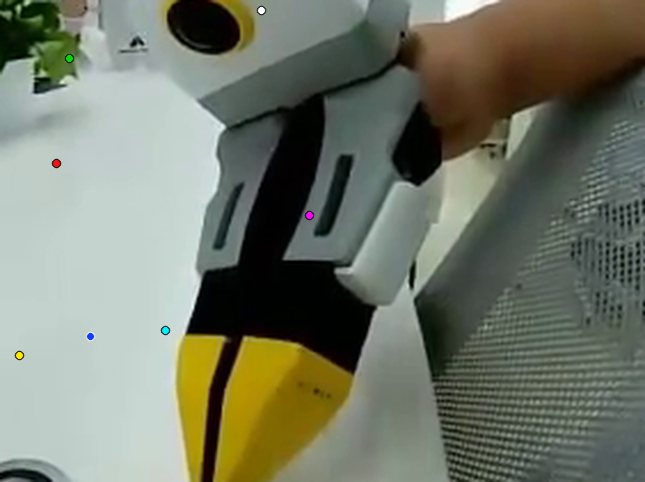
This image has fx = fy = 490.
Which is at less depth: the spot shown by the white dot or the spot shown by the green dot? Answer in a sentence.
Between the spot shown by the white dot and the spot shown by the green dot, the one more in the foreground is the spot shown by the white dot.
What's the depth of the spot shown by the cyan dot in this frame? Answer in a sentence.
The depth of the spot shown by the cyan dot is 23.0 cm.
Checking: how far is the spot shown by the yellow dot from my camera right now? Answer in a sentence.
The spot shown by the yellow dot lies at roughly 19.4 cm from the camera.
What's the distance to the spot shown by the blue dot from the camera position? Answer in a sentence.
The spot shown by the blue dot is at a depth of 21.5 cm.
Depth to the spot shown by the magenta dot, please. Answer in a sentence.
The estimated depth of the spot shown by the magenta dot from the camera is 13.1 cm.
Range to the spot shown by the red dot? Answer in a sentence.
The distance from the camera to the spot shown by the red dot is 50.3 cm.
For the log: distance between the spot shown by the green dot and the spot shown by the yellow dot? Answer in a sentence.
The actual distance between the spot shown by the green dot and the spot shown by the yellow dot is close to 64.4 cm.
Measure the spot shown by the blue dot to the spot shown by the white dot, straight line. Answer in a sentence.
From the spot shown by the blue dot to the spot shown by the white dot it is 17.6 cm.
